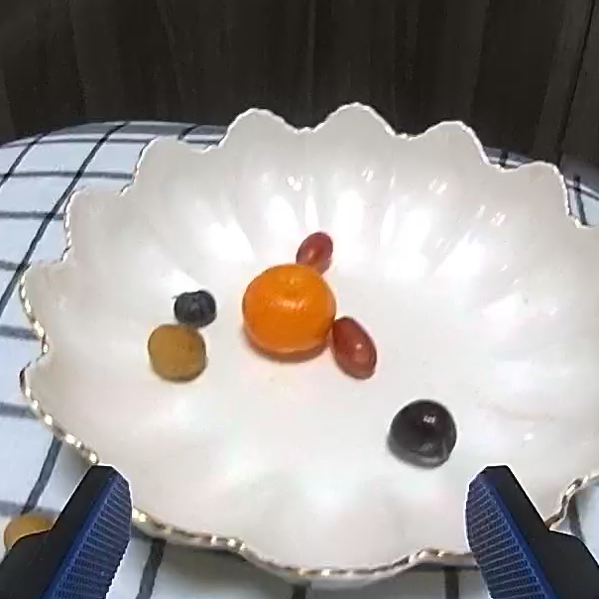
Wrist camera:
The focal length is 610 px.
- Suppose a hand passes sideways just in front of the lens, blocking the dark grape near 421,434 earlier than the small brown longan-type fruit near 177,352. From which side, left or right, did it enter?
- right
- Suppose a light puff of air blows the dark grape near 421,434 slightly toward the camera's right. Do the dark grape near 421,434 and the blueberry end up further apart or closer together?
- further apart
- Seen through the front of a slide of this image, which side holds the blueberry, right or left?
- left
